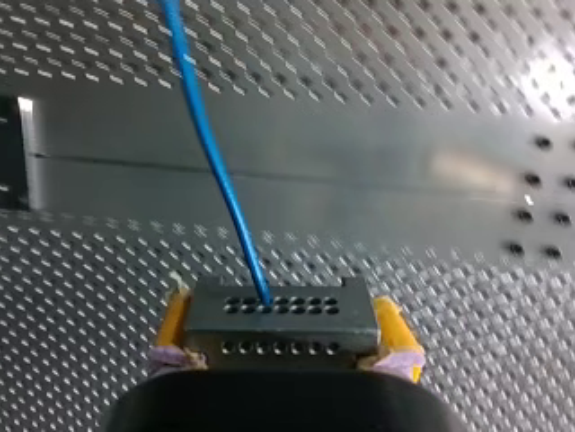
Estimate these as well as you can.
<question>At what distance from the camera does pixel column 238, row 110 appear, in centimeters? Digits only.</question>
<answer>43.5</answer>
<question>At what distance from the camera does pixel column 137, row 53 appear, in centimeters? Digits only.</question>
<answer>42.8</answer>
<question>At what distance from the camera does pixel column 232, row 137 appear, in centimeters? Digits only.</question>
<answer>44.3</answer>
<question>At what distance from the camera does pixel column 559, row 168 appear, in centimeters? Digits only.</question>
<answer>42.9</answer>
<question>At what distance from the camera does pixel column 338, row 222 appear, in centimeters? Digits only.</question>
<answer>45.8</answer>
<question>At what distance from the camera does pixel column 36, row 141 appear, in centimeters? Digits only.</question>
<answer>45.8</answer>
